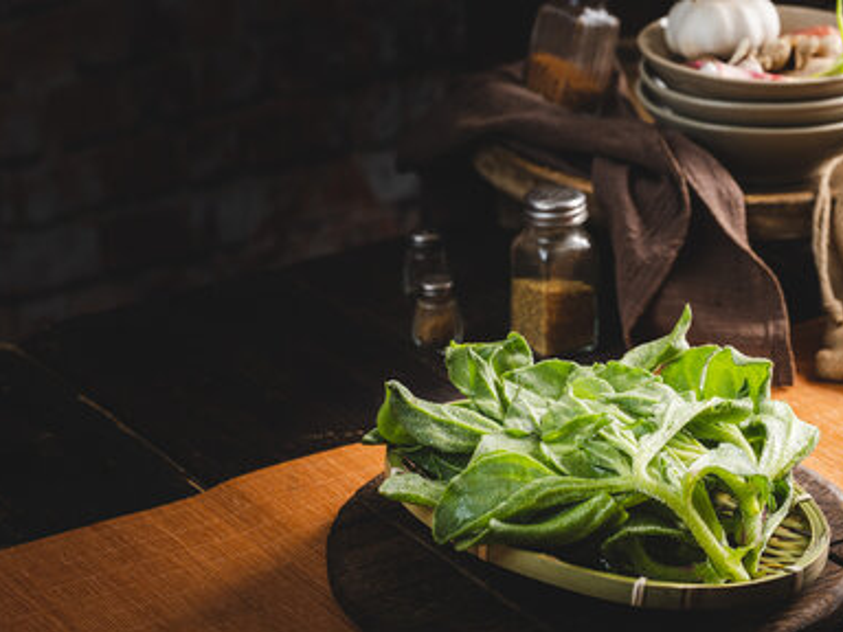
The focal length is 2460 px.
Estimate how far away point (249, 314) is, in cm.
167.7
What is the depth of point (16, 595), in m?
1.35
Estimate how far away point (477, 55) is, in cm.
204.2
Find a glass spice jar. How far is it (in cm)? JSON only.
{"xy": [556, 275], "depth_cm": 157.2}
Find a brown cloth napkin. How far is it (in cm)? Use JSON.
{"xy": [639, 213], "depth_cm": 161.1}
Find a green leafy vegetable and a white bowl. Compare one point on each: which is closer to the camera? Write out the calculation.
Green leafy vegetable: at (602, 457), depth: about 127.8 cm
White bowl: at (773, 143), depth: about 161.5 cm
Depths: 127.8 < 161.5
Closer to the camera: green leafy vegetable
